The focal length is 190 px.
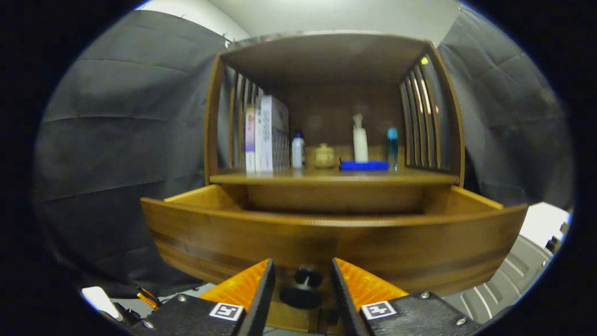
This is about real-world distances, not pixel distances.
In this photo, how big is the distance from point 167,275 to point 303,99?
1188mm

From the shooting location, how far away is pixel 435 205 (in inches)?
12.64

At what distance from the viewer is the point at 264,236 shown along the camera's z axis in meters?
0.169

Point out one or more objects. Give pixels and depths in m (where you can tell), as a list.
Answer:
- pulled-out drawer [330, 243]: 0.154 m
- drawer knob [303, 288]
- cabinet [332, 113]: 0.654 m

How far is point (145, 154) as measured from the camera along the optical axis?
2.225 ft

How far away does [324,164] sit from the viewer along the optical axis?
0.550 m

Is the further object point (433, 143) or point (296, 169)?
point (296, 169)

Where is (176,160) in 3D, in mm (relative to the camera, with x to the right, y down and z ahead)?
(-648, -58, 837)

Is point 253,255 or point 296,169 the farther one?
point 296,169

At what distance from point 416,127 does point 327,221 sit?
0.501 meters

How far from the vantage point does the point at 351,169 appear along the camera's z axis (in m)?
0.482

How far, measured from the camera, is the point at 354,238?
0.148 m

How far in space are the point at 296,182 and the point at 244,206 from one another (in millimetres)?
228

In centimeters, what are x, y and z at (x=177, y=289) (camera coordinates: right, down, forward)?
(-69.3, 75.7, 63.5)

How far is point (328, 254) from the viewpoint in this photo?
0.510ft

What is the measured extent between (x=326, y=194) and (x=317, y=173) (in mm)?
106

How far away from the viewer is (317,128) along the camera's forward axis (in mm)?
671

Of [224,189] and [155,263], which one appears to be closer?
[224,189]
